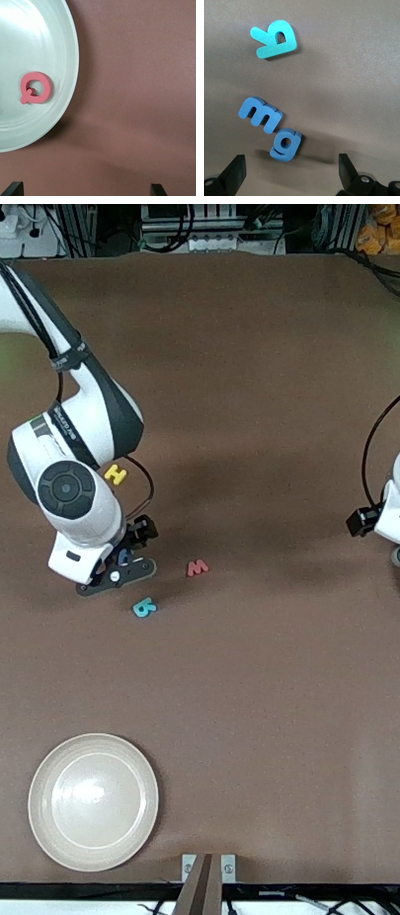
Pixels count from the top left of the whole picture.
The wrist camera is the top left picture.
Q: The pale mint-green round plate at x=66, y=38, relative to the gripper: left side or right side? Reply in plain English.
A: The side of the gripper that the pale mint-green round plate at x=66, y=38 is on is the left.
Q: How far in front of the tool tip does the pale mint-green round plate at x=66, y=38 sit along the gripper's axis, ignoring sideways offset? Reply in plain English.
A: Projected onto the approach axis, the distance from the fingertips to the pale mint-green round plate at x=66, y=38 comes to 52 millimeters.
